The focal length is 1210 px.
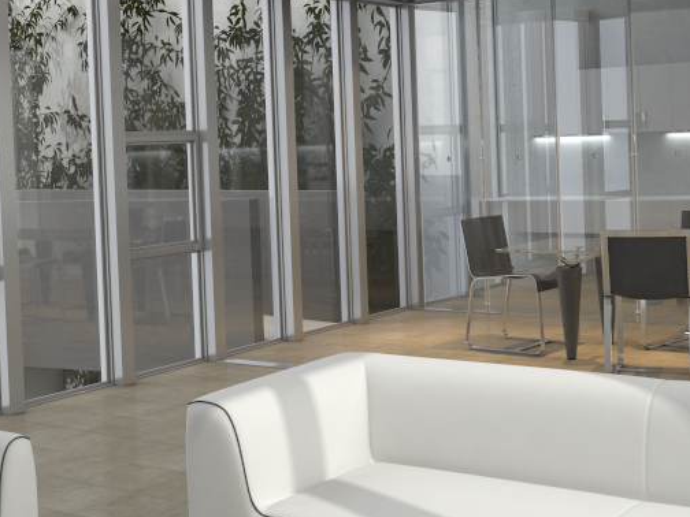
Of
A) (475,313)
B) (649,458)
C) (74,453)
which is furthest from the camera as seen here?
(475,313)

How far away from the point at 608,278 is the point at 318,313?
2972 millimetres

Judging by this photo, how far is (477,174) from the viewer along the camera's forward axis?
33.9ft

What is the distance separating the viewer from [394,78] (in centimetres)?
1060

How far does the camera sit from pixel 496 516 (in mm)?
3680

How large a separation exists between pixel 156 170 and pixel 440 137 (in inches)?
126

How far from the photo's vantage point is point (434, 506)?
3.79m

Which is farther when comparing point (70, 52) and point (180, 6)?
point (180, 6)

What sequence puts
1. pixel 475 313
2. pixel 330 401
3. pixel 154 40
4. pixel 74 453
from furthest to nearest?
1. pixel 475 313
2. pixel 154 40
3. pixel 74 453
4. pixel 330 401

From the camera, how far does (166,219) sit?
8258 millimetres

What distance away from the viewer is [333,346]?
9.03 m

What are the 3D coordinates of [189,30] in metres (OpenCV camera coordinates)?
(-1.09, -1.59, 8.37)

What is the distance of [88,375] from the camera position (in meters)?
7.71

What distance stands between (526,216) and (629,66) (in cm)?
151

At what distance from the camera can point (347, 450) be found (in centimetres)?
430

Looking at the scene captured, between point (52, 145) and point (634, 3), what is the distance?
4688 mm

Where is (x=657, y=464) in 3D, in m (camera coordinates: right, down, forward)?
(0.96, 0.63, 3.81)

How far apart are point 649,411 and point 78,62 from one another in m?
4.84

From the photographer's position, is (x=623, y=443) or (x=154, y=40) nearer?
(x=623, y=443)

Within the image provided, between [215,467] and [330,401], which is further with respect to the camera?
[330,401]

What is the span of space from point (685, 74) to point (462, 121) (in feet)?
6.42

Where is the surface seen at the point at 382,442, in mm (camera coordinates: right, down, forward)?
(133, 652, 4384)

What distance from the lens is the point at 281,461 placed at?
13.1 ft
